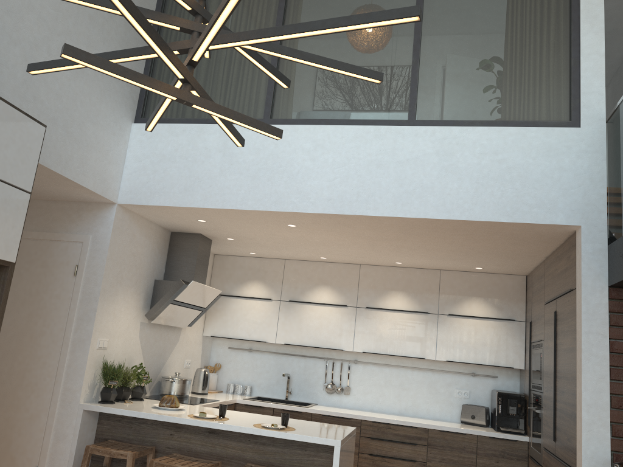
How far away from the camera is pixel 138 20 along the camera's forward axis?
114 cm

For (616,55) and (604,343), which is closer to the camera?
(604,343)

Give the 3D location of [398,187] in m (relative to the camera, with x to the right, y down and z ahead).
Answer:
(0.63, -0.33, 3.90)

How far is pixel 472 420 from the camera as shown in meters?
5.45

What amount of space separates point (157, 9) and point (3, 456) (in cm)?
384

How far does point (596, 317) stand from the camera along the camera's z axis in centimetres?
343

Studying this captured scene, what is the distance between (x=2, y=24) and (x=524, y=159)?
11.2 ft

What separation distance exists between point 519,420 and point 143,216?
3.97 metres

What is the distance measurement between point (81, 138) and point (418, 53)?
258cm

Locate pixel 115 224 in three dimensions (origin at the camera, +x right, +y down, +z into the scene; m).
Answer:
(-1.58, -0.07, 4.35)

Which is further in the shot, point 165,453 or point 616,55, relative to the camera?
point 616,55

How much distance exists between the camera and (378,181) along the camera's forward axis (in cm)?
394

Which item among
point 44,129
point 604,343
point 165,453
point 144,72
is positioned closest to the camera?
point 44,129

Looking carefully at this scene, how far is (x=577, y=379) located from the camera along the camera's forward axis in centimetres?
346

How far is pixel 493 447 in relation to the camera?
5007mm

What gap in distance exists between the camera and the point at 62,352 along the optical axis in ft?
13.6

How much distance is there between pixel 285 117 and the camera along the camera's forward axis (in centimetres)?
427

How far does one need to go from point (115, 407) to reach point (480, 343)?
3.52m

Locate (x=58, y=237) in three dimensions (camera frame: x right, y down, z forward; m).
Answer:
(-2.05, 0.03, 4.38)

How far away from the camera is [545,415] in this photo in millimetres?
4330

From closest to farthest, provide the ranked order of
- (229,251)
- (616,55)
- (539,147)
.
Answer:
(539,147) → (229,251) → (616,55)

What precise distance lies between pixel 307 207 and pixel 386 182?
0.61 m
